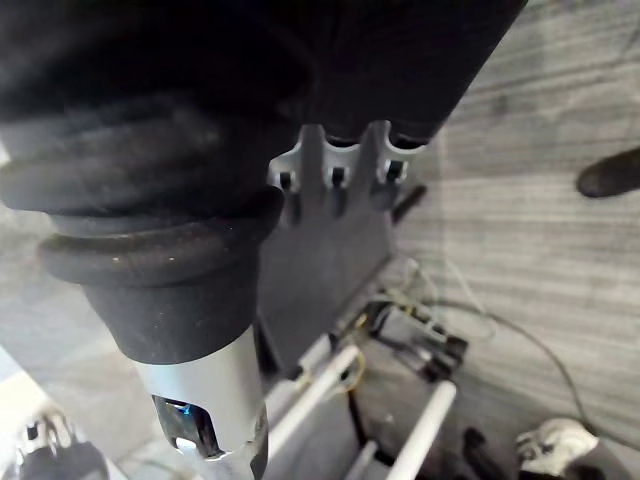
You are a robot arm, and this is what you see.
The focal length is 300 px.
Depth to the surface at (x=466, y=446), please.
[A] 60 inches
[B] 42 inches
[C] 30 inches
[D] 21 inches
[B] 42 inches
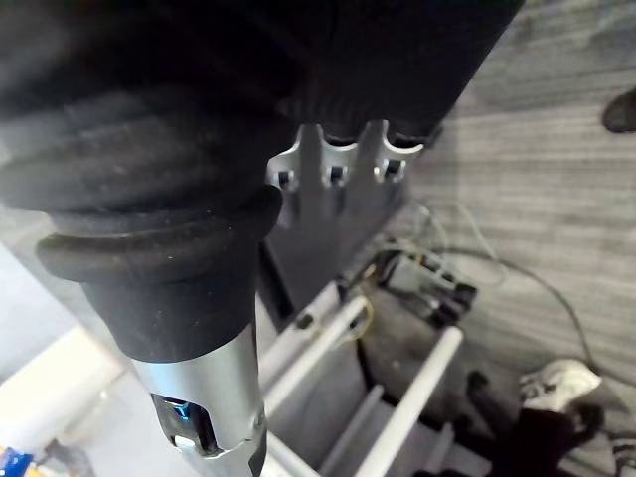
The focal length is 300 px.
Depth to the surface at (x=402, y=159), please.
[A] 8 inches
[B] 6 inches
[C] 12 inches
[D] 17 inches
[B] 6 inches
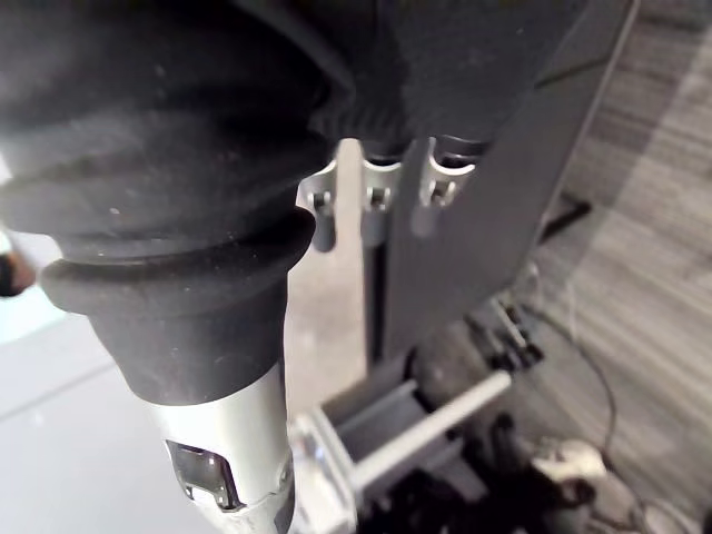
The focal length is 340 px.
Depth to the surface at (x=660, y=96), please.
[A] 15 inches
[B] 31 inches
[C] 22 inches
[C] 22 inches
